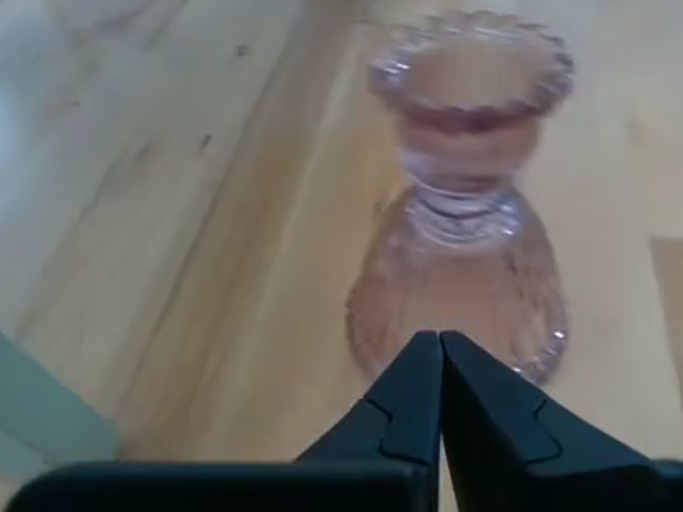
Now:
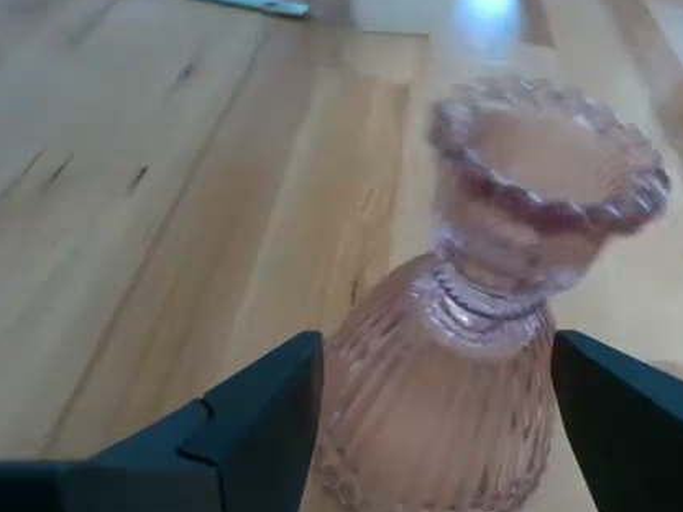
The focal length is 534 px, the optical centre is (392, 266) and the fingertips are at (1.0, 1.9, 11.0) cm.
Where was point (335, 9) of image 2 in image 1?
out of view
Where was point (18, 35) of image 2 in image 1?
[111, 45]
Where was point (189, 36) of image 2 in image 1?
[243, 19]
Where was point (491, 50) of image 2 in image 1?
out of view
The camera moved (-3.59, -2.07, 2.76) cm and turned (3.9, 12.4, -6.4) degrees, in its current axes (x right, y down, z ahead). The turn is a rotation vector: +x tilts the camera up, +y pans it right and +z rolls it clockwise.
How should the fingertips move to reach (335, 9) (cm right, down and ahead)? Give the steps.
Match in image 1: out of view, so can't triangulate
Depth by eye ≈ 30.6 cm
Right of the camera ≈ -3.3 cm
Down from the camera ≈ -14.9 cm
From the fingertips = (right, down, depth) - fingertips = (-3.3, -14.9, 30.6) - (1.0, 1.9, 11.0) = (-4.3, -16.8, 19.6) cm
Between the fingers? no
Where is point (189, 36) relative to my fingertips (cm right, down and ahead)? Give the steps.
Match in image 1: (243, 19)
Lens distortion: small
With the camera's turn undone = (243, 19) rotated by (-3.9, -12.4, 6.4) degrees = (145, 21)
Disparity in x = 145 - 189 = -44 px
Pixels from centre = 145 - 392 = -247 px
Depth = (focal length · move right - pixels from centre · move ahead) / disparity = (534 · (-3.59) - (-247) · 2.76) / (-44) = (-1917.06 - (-681.72)) / (-44) = -1235.34 / (-44) = 28.1 cm
Right of the camera ≈ -10.8 cm
Down from the camera ≈ -12.3 cm
From the fingertips = (right, down, depth) - fingertips = (-10.8, -12.3, 28.1) - (1.0, 1.9, 11.0) = (-11.8, -14.2, 17.1) cm
Between the fingers? no
